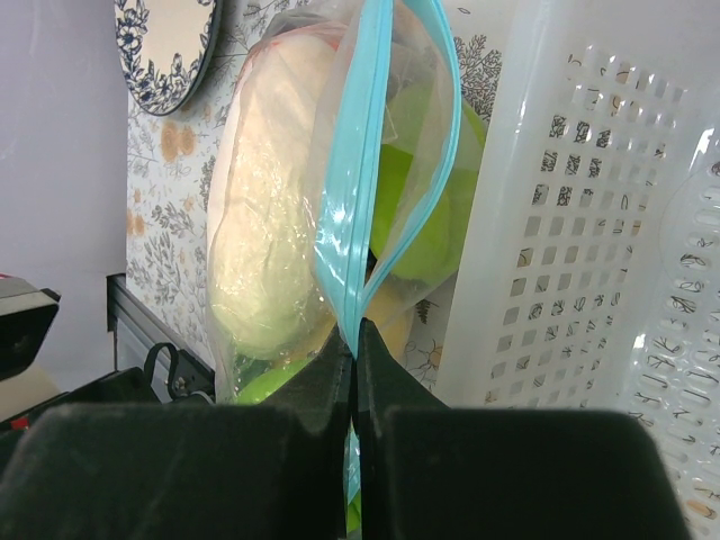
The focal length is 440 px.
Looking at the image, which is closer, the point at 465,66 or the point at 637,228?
the point at 637,228

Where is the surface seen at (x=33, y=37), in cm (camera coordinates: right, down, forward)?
(-36.9, -26.8, 49.3)

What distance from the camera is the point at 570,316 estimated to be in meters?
0.175

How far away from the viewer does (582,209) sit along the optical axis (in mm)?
157

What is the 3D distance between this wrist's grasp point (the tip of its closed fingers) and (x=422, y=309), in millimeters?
142

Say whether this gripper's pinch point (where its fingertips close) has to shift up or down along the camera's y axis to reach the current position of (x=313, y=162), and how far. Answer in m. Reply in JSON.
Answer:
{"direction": "up", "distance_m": 0.056}

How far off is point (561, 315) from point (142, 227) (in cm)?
54.1

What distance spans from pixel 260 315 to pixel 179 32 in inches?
15.50

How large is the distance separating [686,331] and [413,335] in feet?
0.491

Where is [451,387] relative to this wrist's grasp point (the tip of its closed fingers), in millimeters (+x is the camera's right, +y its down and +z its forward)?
(33, 20, 5)

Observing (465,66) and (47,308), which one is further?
(465,66)

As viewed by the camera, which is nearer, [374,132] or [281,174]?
[374,132]

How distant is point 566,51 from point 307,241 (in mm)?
98

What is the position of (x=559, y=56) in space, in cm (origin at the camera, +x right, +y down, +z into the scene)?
(5.7, -6.3, 12.6)

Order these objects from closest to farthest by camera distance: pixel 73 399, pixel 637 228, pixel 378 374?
pixel 378 374 < pixel 637 228 < pixel 73 399

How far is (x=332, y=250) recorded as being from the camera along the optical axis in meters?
0.119

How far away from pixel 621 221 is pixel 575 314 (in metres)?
0.042

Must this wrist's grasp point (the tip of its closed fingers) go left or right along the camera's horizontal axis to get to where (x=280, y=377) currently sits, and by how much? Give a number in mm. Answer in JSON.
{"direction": "left", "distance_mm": 30}

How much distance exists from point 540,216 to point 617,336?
0.310 ft

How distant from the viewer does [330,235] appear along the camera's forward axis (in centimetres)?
11.9

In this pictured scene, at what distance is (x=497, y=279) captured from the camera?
142 mm

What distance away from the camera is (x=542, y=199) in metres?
0.142

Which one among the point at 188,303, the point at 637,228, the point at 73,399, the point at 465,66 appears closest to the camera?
the point at 637,228

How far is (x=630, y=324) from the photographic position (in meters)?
0.201

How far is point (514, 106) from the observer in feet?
0.415

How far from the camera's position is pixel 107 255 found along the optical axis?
0.642 m

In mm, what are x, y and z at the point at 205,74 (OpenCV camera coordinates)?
(-149, -192, 421)
